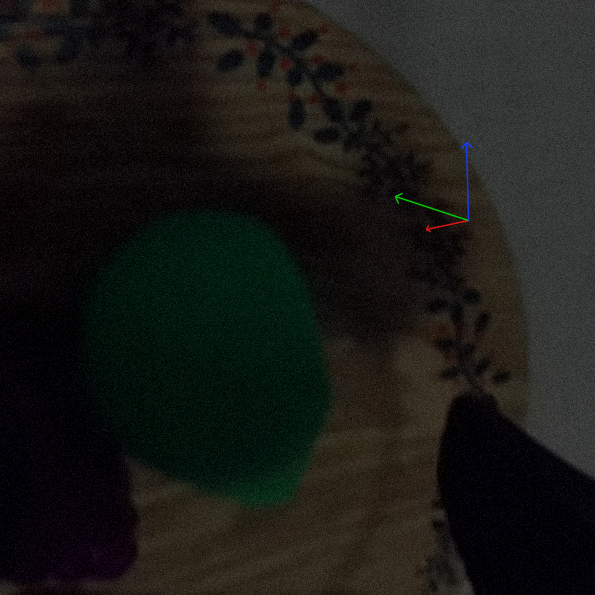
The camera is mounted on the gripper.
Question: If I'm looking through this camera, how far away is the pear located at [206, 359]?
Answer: about 139 millimetres

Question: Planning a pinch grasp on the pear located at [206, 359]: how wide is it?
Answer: about 60 millimetres

